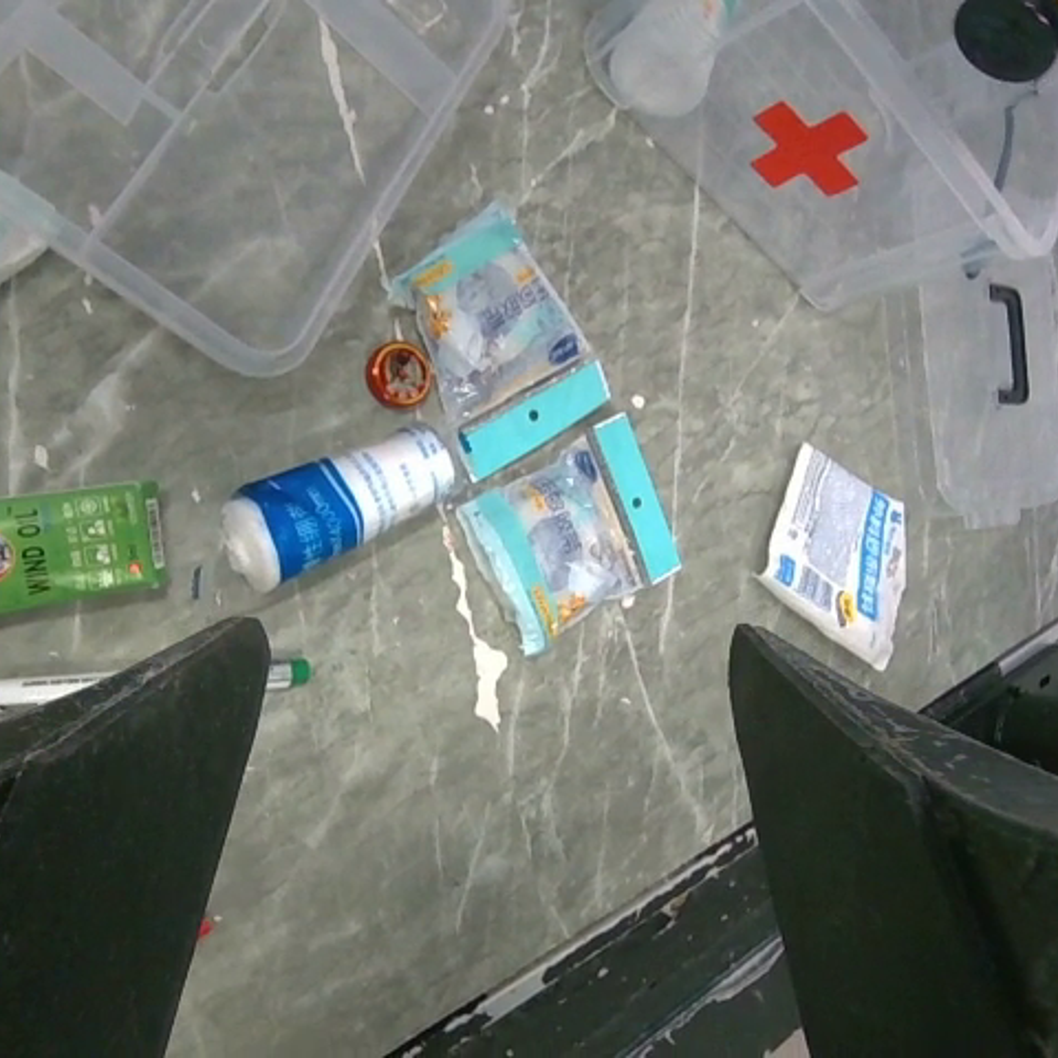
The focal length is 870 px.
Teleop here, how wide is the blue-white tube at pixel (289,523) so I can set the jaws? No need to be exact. 3 centimeters
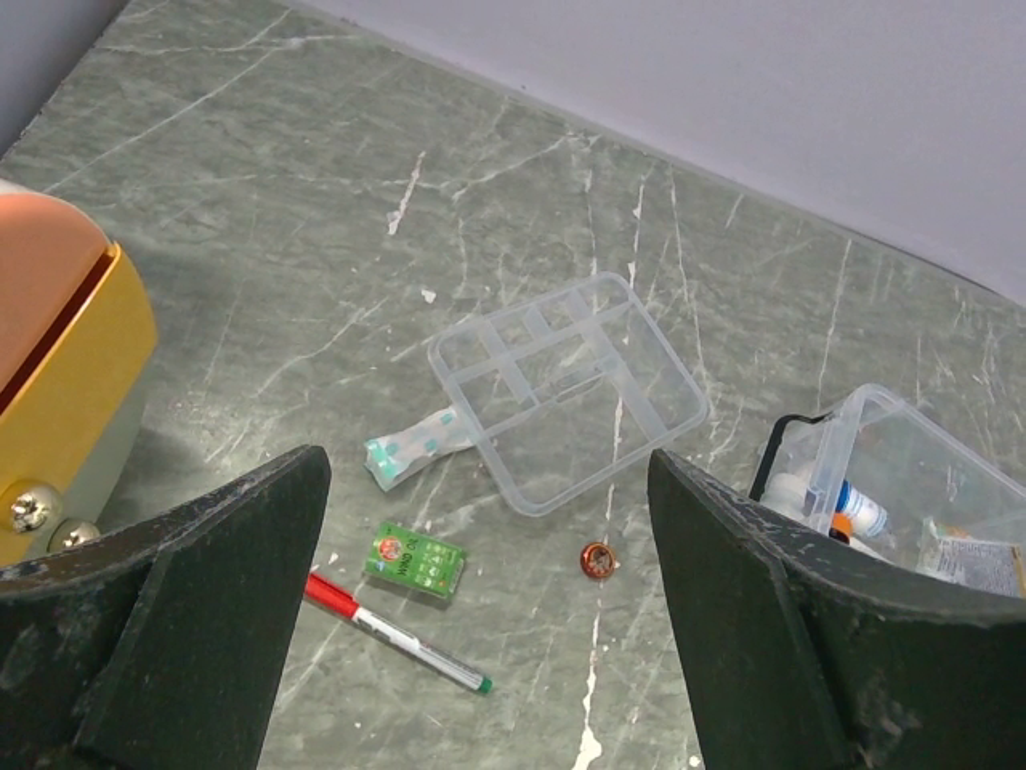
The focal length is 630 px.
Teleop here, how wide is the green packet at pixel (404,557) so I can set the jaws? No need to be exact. 3 centimeters
